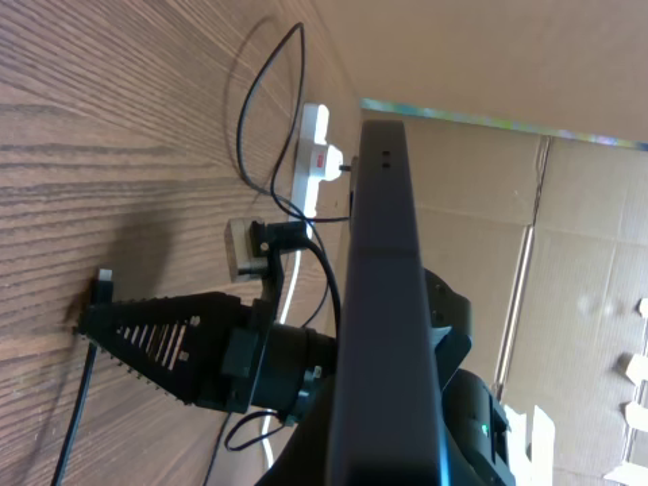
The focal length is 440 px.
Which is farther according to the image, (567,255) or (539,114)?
(567,255)

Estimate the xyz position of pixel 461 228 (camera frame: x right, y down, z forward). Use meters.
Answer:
(0.330, -0.034, 1.028)

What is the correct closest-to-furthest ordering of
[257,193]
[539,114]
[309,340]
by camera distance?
[309,340] → [257,193] → [539,114]

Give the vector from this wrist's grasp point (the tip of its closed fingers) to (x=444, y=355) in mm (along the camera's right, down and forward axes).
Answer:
(65, 34, 162)

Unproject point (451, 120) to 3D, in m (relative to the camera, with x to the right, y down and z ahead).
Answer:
(0.307, -0.293, 1.030)

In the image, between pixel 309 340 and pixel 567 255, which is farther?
pixel 567 255

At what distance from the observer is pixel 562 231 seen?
977 millimetres

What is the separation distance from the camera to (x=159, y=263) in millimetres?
353

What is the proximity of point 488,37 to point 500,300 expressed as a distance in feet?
2.05

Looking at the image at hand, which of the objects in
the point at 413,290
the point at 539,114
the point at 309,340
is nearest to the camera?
the point at 413,290

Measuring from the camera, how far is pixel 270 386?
0.28 m

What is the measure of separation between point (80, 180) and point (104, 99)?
5.0 centimetres

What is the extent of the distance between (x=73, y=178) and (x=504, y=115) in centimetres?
87.5

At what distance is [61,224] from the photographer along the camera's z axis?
255 mm

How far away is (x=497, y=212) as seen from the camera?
3.311 ft

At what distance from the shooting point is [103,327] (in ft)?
0.87

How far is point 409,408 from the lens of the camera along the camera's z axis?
64mm

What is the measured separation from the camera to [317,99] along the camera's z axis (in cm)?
67.9

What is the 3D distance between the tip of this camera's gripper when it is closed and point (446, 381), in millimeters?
184

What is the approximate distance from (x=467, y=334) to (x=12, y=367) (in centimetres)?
25.0

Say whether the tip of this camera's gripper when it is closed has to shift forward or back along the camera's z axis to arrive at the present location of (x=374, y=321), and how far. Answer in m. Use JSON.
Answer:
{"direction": "back", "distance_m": 0.019}

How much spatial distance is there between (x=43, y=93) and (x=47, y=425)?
18.9cm

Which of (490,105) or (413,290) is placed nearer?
(413,290)

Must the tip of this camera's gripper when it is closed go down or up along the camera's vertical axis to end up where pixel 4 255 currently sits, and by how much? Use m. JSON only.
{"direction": "up", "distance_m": 0.028}

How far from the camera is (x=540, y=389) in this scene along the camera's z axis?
3.263 ft

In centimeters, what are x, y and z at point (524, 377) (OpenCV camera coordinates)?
(47.7, 31.9, 100.2)

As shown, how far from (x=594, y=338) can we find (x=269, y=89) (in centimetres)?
92.1
